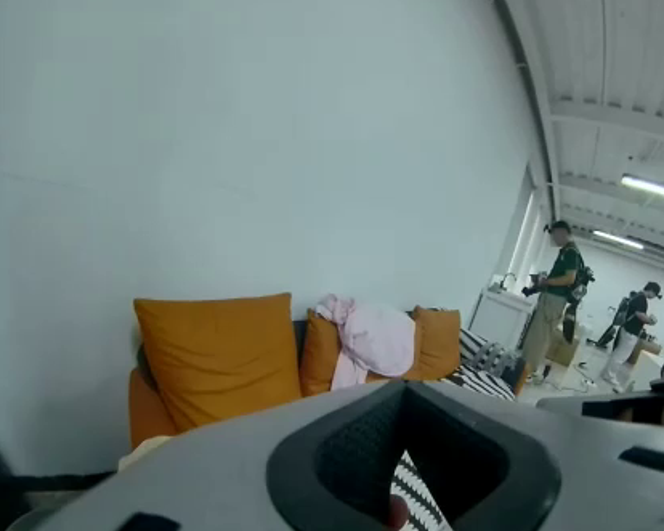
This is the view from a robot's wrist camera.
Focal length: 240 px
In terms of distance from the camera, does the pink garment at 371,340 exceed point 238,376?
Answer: yes
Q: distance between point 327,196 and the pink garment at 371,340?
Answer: 47.0 cm
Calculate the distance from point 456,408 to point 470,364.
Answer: 157.1 cm
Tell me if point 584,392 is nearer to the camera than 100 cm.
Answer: no
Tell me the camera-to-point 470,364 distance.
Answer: 128.6 cm
